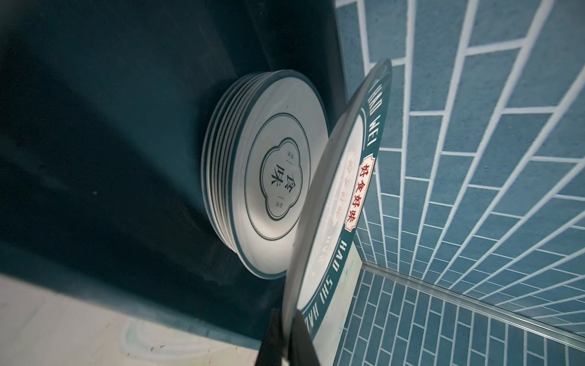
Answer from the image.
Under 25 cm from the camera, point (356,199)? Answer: yes
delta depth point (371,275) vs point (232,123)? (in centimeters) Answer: 76.2
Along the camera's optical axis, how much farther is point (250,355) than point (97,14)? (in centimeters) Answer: 18.6
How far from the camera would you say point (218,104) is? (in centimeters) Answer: 16.5
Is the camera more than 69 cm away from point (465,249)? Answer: no
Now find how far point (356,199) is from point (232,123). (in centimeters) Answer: 13.0
